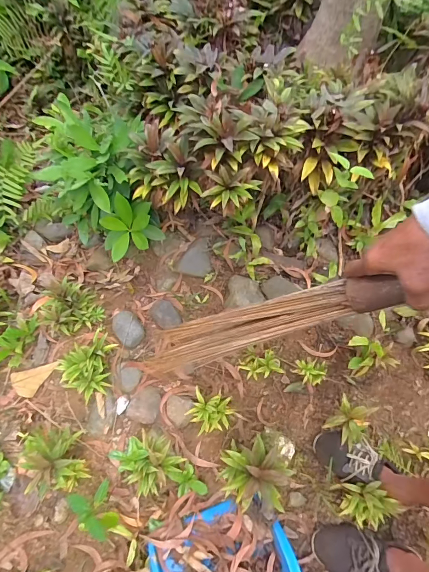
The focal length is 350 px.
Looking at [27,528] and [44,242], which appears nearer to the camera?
[27,528]

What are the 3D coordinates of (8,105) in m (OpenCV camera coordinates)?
(-0.995, -0.873, 1.709)

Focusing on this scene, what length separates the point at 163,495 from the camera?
2.841ft

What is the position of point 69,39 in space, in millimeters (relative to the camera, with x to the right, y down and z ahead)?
(-590, -1002, 1438)

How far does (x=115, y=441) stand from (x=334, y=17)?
1419 mm

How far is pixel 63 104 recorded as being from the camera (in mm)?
928

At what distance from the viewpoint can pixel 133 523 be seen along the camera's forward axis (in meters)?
0.83

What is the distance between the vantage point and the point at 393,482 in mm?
811

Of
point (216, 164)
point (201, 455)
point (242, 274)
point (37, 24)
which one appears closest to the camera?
point (216, 164)

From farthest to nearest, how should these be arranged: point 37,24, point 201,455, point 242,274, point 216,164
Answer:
point 37,24 → point 242,274 → point 201,455 → point 216,164

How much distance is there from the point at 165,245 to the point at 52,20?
104.8 centimetres

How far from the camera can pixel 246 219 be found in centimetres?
104.8

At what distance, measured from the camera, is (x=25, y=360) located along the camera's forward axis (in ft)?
3.31

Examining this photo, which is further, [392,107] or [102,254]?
[102,254]

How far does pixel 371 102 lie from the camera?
2.622 ft

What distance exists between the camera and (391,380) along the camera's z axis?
1.04m

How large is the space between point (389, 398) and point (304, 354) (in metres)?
0.26

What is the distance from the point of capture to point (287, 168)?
874 millimetres

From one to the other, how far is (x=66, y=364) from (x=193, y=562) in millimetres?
542

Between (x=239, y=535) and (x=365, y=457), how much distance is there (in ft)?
1.16

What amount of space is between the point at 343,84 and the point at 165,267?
716mm

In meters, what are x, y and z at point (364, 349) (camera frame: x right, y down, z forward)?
(0.425, 0.181, 1.002)
